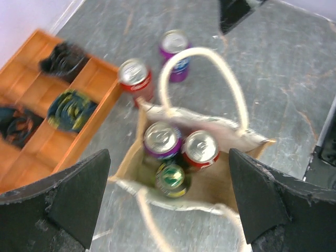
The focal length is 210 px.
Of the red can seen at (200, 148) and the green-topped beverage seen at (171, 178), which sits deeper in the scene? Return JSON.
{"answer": "red can"}
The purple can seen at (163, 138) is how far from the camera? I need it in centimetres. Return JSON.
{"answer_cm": 34}
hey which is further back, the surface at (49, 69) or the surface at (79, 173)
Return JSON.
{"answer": "surface at (49, 69)"}
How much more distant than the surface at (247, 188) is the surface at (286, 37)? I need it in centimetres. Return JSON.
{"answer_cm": 41}
